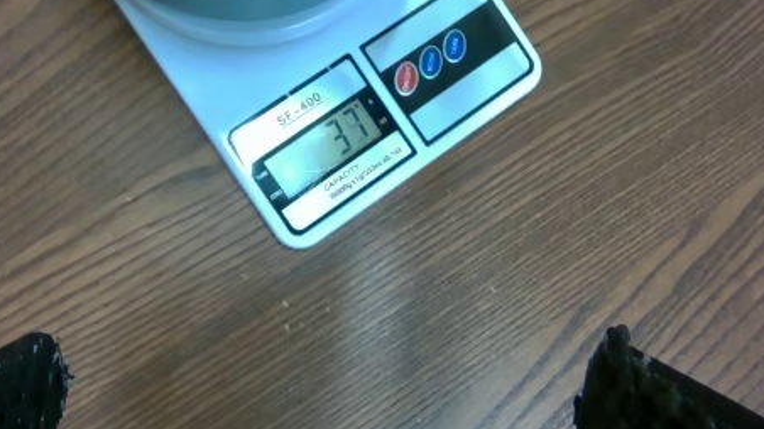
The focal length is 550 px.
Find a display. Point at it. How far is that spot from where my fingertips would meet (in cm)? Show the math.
Where the fingertips would meet: pixel (328, 366), depth ≈ 9.5 cm
Display: pixel (340, 135), depth ≈ 24.7 cm
Forward = object depth - fingertip depth = 24.7 - 9.5 = 15.2 cm
Right of the fingertips ≈ 0.4 cm
Down from the fingertips ≈ -5.0 cm
Distance = √(forward² + right² + down²) = √(15.2² + 0.4² + (-5.0)²) = 16.0 cm
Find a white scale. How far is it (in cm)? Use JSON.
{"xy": [337, 92], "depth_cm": 24.8}
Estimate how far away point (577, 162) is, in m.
0.272
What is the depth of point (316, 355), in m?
0.249
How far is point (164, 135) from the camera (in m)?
0.261
